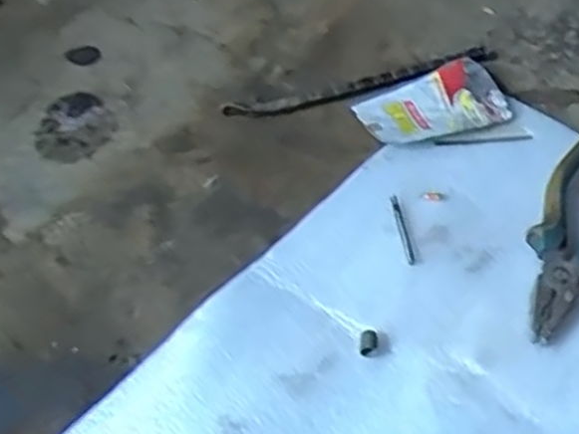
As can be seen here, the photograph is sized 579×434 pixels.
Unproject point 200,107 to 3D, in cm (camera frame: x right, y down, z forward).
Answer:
(-6.6, -8.3, 55.3)

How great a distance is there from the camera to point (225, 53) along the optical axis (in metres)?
0.589

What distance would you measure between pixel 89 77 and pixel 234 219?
7.32 inches

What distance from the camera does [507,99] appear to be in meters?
0.532

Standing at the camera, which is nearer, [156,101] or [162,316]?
[162,316]

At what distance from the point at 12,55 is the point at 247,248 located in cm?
28.0

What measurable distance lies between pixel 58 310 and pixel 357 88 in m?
0.259

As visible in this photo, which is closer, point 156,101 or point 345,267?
point 345,267

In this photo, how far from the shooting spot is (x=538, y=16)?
0.603m

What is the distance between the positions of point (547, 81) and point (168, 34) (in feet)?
1.023

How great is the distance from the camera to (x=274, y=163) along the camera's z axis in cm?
51.3

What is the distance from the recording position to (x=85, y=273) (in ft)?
1.548

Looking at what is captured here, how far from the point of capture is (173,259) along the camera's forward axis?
47.2cm

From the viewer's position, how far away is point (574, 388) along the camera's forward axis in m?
0.402

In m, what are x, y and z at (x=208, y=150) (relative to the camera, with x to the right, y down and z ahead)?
(-0.057, -0.048, 0.528)

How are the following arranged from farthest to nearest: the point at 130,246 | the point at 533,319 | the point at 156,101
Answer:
the point at 156,101
the point at 130,246
the point at 533,319

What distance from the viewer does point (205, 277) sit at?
18.17 inches

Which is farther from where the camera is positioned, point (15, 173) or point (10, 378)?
point (15, 173)

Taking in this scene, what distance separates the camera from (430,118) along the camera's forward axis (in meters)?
0.527

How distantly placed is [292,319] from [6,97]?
0.294 meters

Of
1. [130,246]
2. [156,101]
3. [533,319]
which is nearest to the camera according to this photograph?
[533,319]

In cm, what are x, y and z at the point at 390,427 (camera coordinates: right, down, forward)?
(5.4, 11.0, 39.6)

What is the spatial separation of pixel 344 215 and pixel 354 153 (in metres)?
0.057
